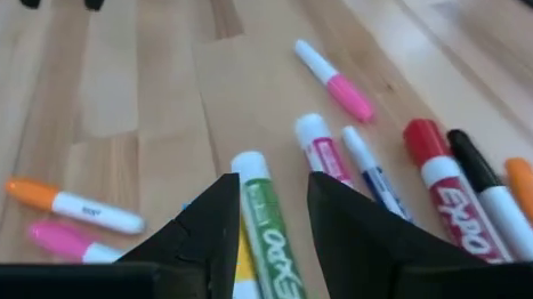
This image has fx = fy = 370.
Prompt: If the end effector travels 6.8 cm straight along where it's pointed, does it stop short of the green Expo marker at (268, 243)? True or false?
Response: false

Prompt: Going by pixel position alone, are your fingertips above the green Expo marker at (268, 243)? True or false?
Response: true

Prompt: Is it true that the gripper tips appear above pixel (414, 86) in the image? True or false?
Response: false

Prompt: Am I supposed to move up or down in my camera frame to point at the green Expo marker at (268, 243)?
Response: down

